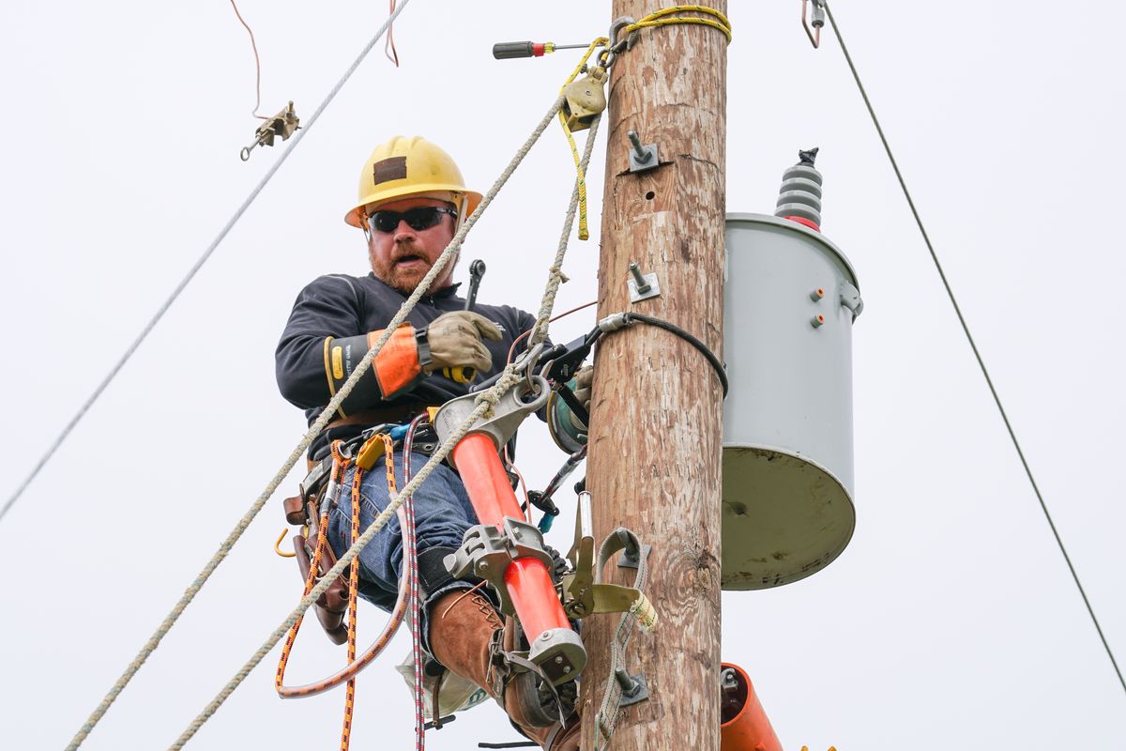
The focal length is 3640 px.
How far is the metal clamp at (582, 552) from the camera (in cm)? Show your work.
Edge pixels: (583, 490), (585, 618)
Real size across the line of sight: about 26.8 cm
Size in the image = sqrt((585 - 583)^2 + (618 - 490)^2) = 128 px
Depth = focal length * real size / size in the image = 3640 * 26.8 / 128 = 762.1 cm
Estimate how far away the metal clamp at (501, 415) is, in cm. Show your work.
Edge pixels: (433, 426), (549, 392)
Real size across the line of sight: about 29.4 cm
Size in the image = sqrt((549 - 433)^2 + (426 - 392)^2) = 121 px
Depth = focal length * real size / size in the image = 3640 * 29.4 / 121 = 884.4 cm
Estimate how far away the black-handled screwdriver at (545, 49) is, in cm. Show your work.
Edge pixels: (492, 52), (589, 45)
Real size across the line of sight: about 27.6 cm
Size in the image = sqrt((589 - 492)^2 + (52 - 45)^2) = 97 px
Depth = focal length * real size / size in the image = 3640 * 27.6 / 97 = 1035.7 cm
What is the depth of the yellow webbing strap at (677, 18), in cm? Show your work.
Edge pixels: (623, 27), (732, 36)
Real size across the line of sight: about 28.0 cm
Size in the image = sqrt((732 - 623)^2 + (36 - 27)^2) = 109 px
Depth = focal length * real size / size in the image = 3640 * 28.0 / 109 = 935.0 cm
